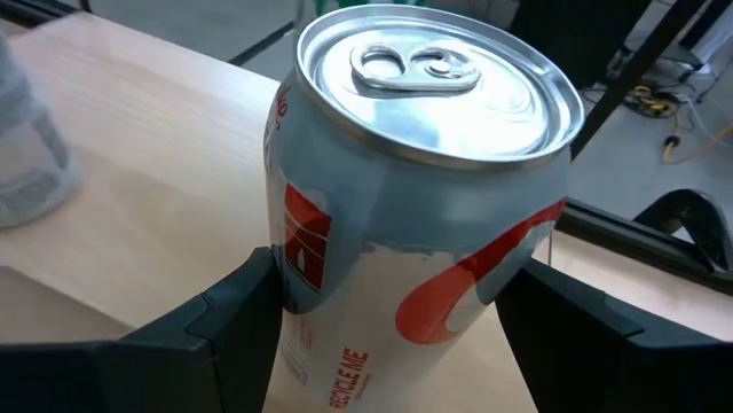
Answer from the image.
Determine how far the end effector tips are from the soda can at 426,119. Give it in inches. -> Approximately 2.3 in.
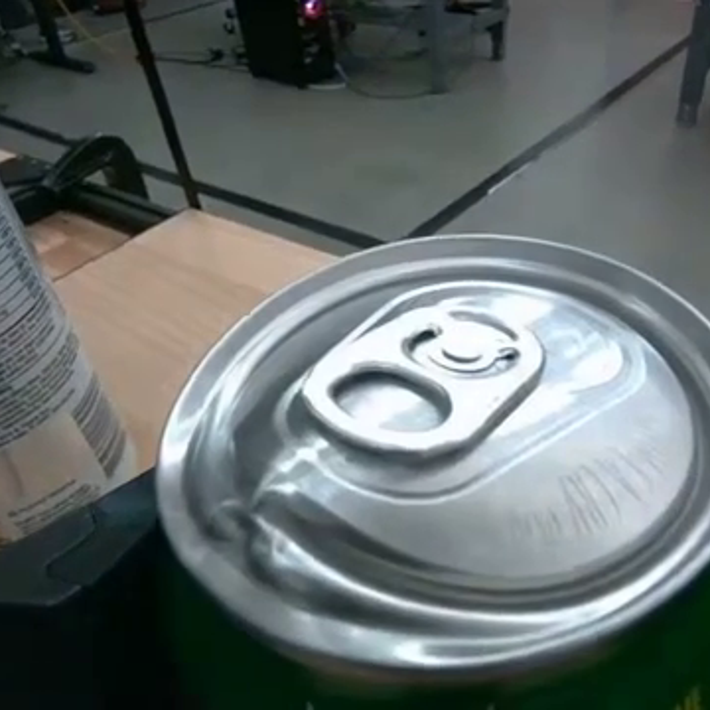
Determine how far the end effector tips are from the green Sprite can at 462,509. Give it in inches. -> Approximately 2.0 in.
